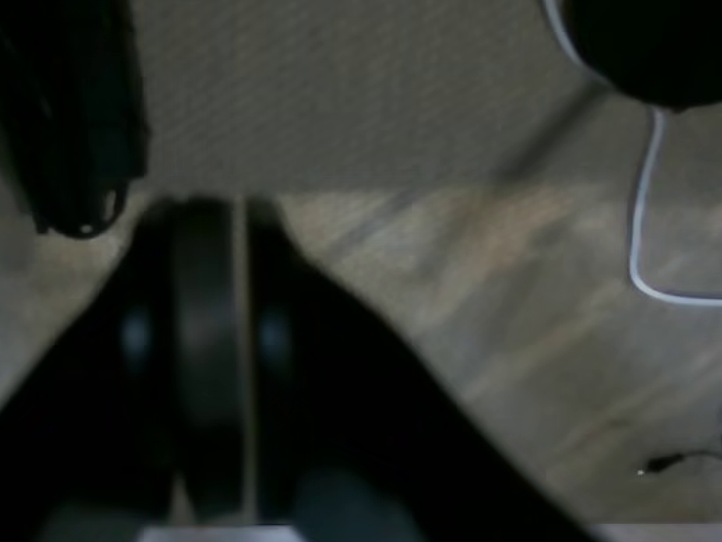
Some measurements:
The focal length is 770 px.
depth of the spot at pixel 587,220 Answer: 78.4 cm
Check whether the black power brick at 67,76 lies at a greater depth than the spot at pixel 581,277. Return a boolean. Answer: false
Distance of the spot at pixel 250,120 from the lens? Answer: 65.6 cm
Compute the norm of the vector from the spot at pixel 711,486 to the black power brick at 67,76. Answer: 98.8 cm
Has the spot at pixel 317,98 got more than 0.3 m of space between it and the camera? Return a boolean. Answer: true
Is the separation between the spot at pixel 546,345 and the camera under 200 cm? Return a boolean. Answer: true
